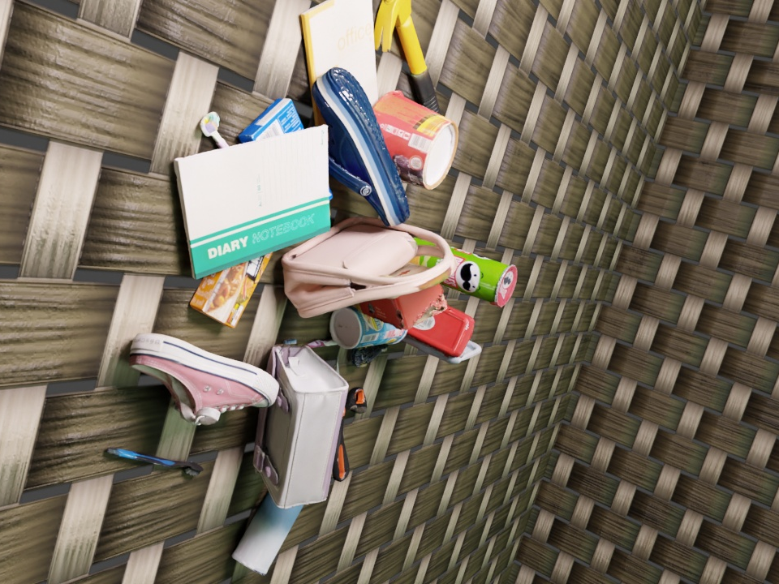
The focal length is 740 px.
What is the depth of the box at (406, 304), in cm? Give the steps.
Edge pixels: (383, 322), (446, 269)
Actual size across the view ≈ 12.5 cm
Size in the image = √((446 - 383)² + (322 - 269)²) = 82 px
Distance from the camera = focal length × actual size / size in the image = 740 × 12.5 / 82 = 112.8 cm
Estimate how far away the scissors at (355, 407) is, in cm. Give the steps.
Edge pixels: (359, 386), (339, 481)
Actual size across the view ≈ 16.8 cm
Size in the image = √((359 - 339)² + (481 - 386)²) = 97 px
Distance from the camera = focal length × actual size / size in the image = 740 × 16.8 / 97 = 128.2 cm
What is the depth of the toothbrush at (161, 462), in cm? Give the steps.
Edge pixels: (107, 448), (201, 471)
Actual size across the view ≈ 12.6 cm
Size in the image = √((201 - 107)² + (471 - 448)²) = 97 px
Distance from the camera = focal length × actual size / size in the image = 740 × 12.6 / 97 = 96.1 cm
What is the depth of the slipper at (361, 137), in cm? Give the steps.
Edge pixels: (328, 69), (390, 225)
Actual size across the view ≈ 23.4 cm
Size in the image = √((390 - 328)² + (225 - 69)²) = 168 px
Distance from the camera = focal length × actual size / size in the image = 740 × 23.4 / 168 = 103.1 cm
